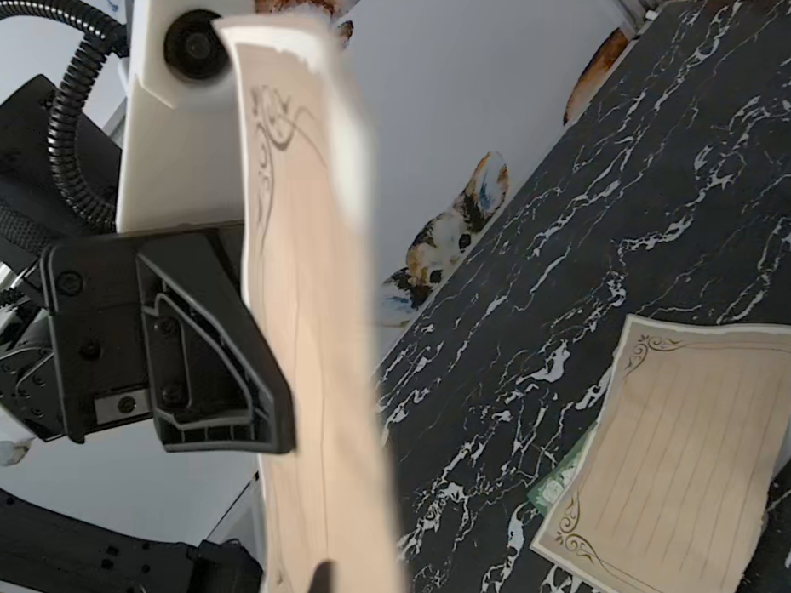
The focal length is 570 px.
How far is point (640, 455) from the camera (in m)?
0.401
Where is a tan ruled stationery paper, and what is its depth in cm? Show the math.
Location: (650, 526)
Endpoints: (597, 430), (766, 494)
Size in the image = √((766 - 597)² + (494 - 430)²) = 181 px
Actual size ≈ 11.4 cm
Distance from the camera = focal length × actual size / size in the image = 570 × 11.4 / 181 = 35.9 cm
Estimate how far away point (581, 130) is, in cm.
69.7
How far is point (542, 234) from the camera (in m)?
0.637
